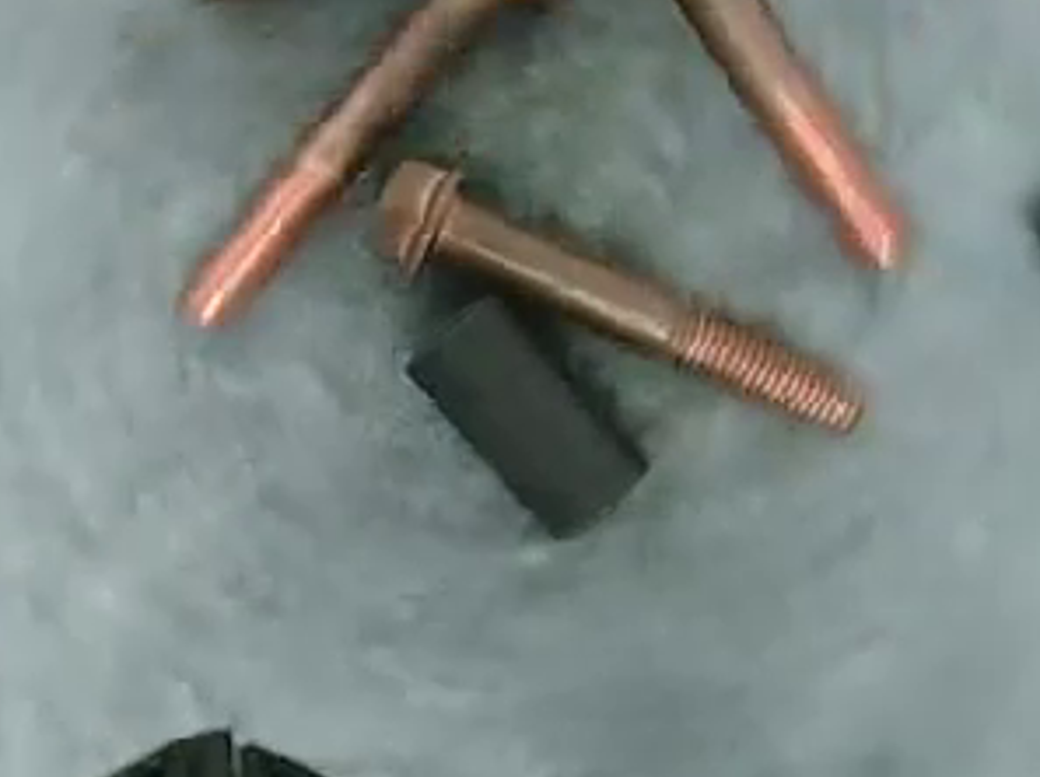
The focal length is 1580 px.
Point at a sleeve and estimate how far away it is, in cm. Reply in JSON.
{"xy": [523, 407], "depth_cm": 22.2}
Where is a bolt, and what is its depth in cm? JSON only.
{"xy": [618, 309], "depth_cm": 22.5}
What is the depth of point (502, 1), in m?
0.23
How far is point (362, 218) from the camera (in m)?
0.24
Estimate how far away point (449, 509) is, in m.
0.24
